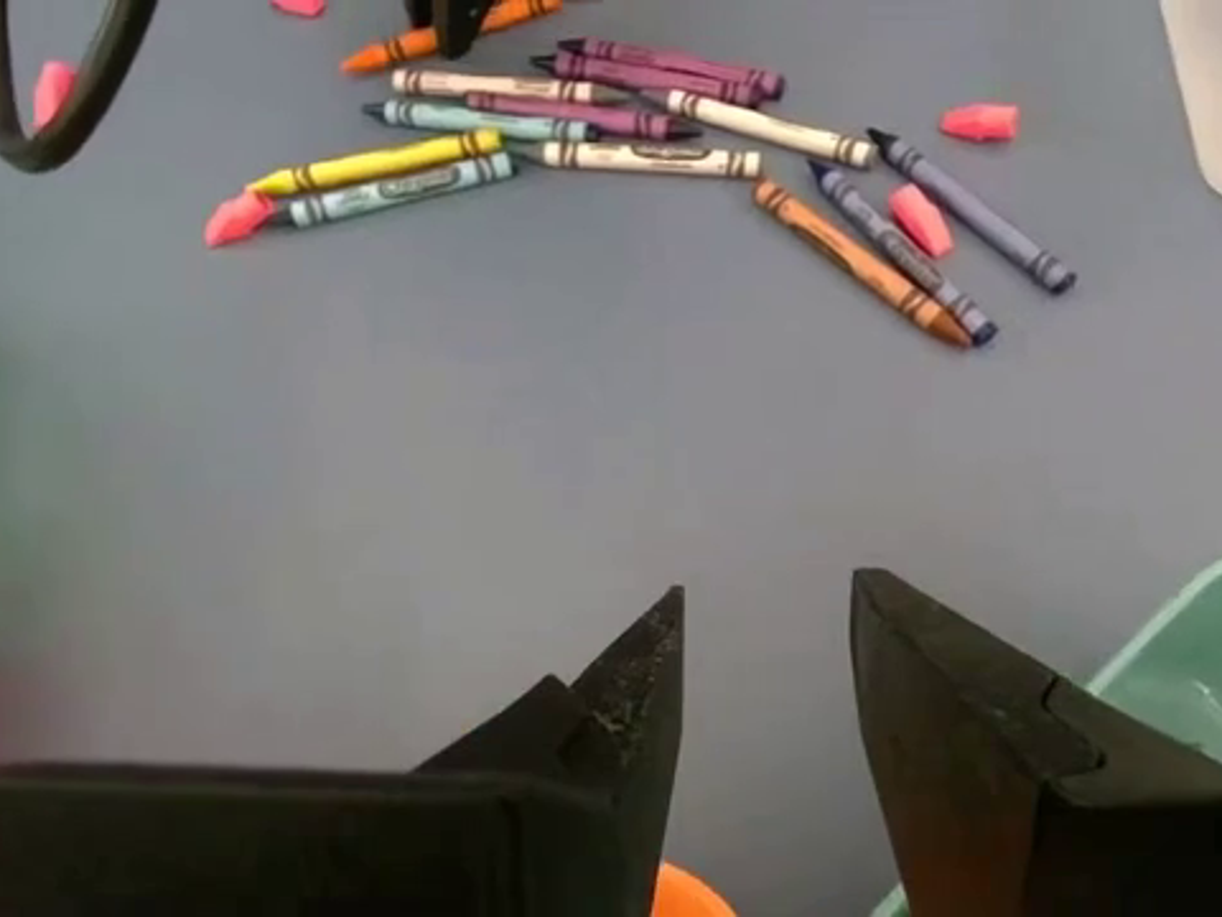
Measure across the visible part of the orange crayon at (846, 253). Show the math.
Real size ≈ 9.0 cm
Endpoints: (757, 186), (968, 345)
Apparent size = √((968 − 757)² + (345 − 186)²) = 264 px
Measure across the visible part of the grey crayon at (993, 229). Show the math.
Real size ≈ 9.0 cm
Endpoints: (869, 131), (1067, 287)
Apparent size = √((1067 − 869)² + (287 − 131)²) = 252 px
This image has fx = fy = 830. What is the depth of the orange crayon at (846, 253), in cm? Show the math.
Distance = focal length × real size ÷ apparent size = 830 × 9.0 ÷ 264 = 28.3 cm
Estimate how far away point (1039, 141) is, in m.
0.30
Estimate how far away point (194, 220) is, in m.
0.29
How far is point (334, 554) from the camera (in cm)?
23.7
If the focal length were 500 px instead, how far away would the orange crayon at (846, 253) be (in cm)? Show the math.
Distance = focal length × real size ÷ apparent size = 500 × 9.0 ÷ 264 = 17.0 cm
